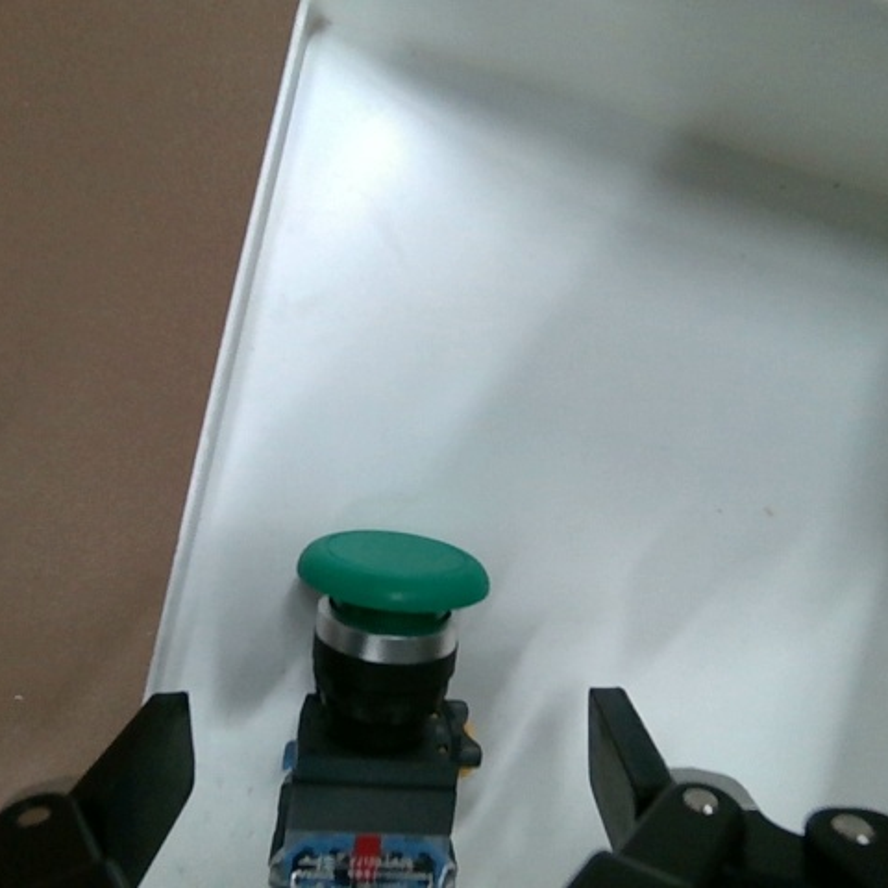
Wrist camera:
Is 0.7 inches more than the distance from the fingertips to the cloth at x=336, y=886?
I can't find the cloth in this picture.

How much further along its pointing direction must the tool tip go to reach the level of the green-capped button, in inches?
Approximately 1.1 inches.

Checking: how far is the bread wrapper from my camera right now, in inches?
There isn't a bread wrapper in this view.

